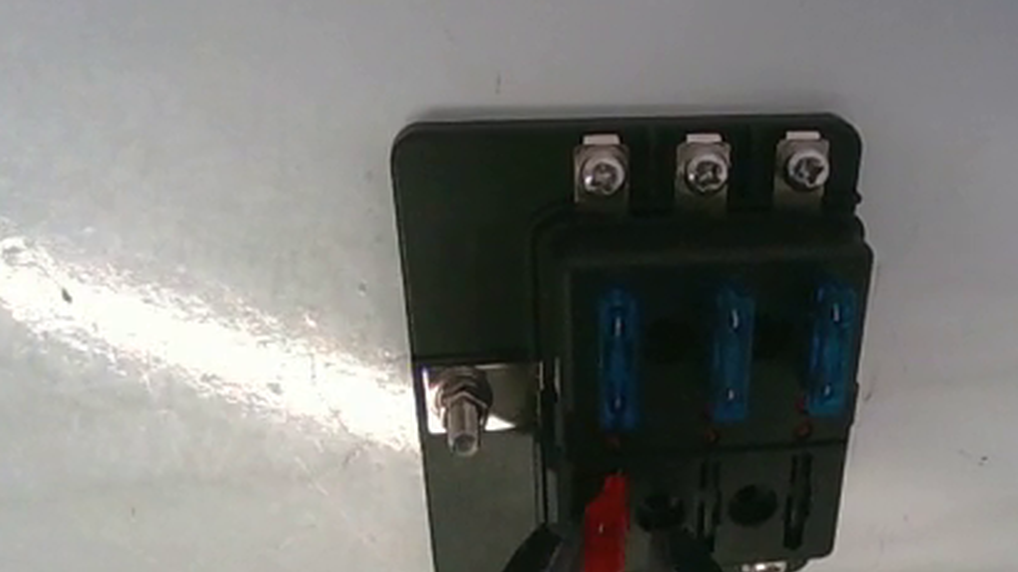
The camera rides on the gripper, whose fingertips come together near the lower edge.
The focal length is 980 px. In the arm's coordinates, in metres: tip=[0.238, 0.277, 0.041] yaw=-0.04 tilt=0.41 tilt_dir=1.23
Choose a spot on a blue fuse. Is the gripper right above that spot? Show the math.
Blue fuse: pixel (832, 299)
Spot straight below the gripper: (594, 547)
Error right in the image: about 0.034 m
Error up in the image: about 0.037 m
Image right, in the arm's axes = (cos(yaw), sin(yaw)) = (cos(-0.04), sin(-0.04)) = (0.999, -0.040)
Image up, in the arm's axes = (-sin(yaw), cos(yaw)) = (0.040, 0.999)
Move = error right * image right + error up * image up = 0.034 * (0.999, -0.040) + 0.037 * (0.040, 0.999) = (0.035, 0.036) m
New position = tip + move = (0.238, 0.277) + (0.035, 0.036) = (0.273, 0.313) m
Distance to move = sqrt(0.035^2 + 0.036^2) = 0.050 m
Lined up (within 0.02 m)? 0.050 >= 0.02, so no
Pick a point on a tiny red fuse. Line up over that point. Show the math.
Tiny red fuse: pixel (611, 508)
Spot straight below the gripper: (594, 547)
Error right in the image: about 0.003 m
Error up in the image: about 0.004 m
Image right, in the arm's axes = (cos(yaw), sin(yaw)) = (cos(-0.04), sin(-0.04)) = (0.999, -0.040)
Image up, in the arm's axes = (-sin(yaw), cos(yaw)) = (0.040, 0.999)
Move = error right * image right + error up * image up = 0.003 * (0.999, -0.040) + 0.004 * (0.040, 0.999) = (0.003, 0.004) m
New position = tip + move = (0.238, 0.277) + (0.003, 0.004) = (0.241, 0.281) m
Distance to move = sqrt(0.003^2 + 0.004^2) = 0.005 m
Already lined up (within 0.02 m)? 0.005 < 0.02, so yes
